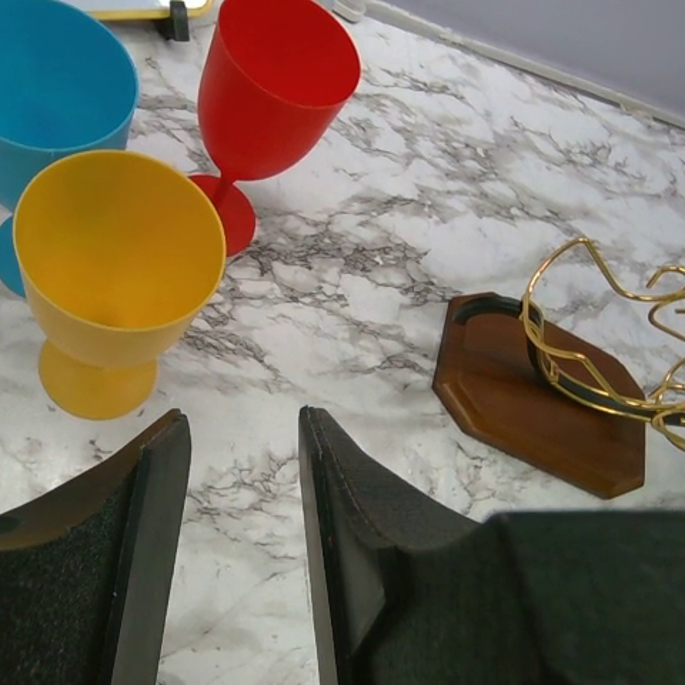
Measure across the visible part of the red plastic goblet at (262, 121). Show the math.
Real size ≈ 7.1 cm
Edges: (201, 79), (307, 152)
Size in pixels = sqrt((307 - 201)^2 + (152 - 79)^2) = 129 px
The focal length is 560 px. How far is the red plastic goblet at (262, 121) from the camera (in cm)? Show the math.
Distance from the camera = focal length * real size / size in pixels = 560 * 7.1 / 129 = 30.8 cm
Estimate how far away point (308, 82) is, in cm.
33.3
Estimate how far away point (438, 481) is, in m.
0.424
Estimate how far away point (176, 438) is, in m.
0.125
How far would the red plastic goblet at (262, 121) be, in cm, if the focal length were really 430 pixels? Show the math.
Distance from the camera = focal length * real size / size in pixels = 430 * 7.1 / 129 = 23.7 cm
